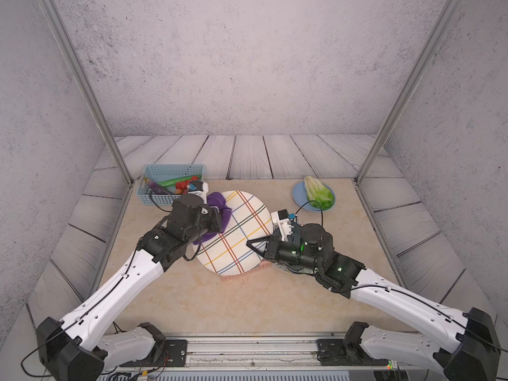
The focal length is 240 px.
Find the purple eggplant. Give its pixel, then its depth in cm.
(156, 188), 117.3 cm
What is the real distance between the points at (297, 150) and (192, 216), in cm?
76.8
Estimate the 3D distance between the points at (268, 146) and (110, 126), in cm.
70.0
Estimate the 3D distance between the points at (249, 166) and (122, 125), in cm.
60.4
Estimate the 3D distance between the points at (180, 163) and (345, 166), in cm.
82.4
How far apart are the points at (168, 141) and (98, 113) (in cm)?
29.1
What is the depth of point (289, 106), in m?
0.98
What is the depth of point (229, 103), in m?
0.97
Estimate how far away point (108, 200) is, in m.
1.08
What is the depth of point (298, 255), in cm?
60.3
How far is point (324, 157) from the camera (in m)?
1.17
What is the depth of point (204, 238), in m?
0.62
